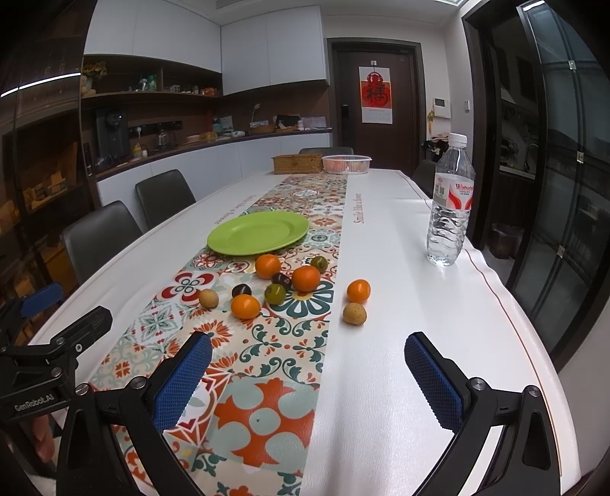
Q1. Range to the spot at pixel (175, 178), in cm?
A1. Looks like 117.6cm.

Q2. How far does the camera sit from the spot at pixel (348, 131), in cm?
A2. That's 222.2cm.

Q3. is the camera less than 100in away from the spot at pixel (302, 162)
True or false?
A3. True.

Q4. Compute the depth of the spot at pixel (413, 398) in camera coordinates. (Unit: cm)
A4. Around 17.7cm.

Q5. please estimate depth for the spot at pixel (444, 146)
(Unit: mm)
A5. Close to 1713mm.

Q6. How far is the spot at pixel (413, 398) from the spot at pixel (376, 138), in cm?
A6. Roughly 257.1cm in a straight line.

